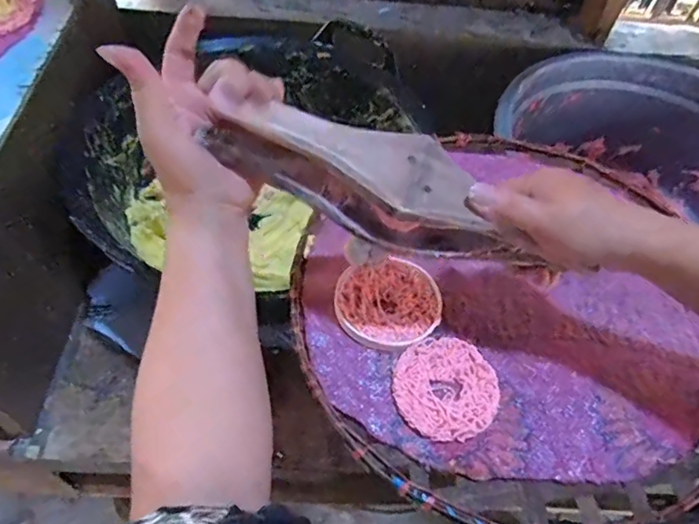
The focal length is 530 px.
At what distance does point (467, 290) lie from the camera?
45.9cm

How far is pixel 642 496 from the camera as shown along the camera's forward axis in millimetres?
365

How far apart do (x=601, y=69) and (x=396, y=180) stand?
62.1 centimetres

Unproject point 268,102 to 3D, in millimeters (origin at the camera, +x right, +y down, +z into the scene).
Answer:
(-49, -96, 322)

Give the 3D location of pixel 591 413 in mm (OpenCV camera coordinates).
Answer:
(183, 114, 401)

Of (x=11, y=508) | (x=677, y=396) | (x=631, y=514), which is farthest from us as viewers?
(x=11, y=508)

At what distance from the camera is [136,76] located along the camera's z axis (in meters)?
0.316

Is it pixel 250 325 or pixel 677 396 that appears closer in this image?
pixel 250 325

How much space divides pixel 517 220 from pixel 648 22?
0.878 meters

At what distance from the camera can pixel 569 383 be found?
41.5 centimetres

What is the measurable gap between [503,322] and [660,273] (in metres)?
0.141

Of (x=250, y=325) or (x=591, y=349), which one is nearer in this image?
(x=250, y=325)

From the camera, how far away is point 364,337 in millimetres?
412

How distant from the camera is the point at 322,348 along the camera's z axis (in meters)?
0.411

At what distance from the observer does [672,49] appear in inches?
37.10

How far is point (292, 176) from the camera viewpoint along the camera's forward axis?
0.349 m

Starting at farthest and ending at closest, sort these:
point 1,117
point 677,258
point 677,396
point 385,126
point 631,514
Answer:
point 385,126 → point 1,117 → point 677,396 → point 631,514 → point 677,258

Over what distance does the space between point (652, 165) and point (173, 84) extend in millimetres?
771

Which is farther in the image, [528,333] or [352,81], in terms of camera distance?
[352,81]

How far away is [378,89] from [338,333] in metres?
0.416

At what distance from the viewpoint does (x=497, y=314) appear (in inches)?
17.83

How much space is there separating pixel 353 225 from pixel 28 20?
1.586 ft

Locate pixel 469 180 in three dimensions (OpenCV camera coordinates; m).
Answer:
(0.077, -0.052, 0.342)
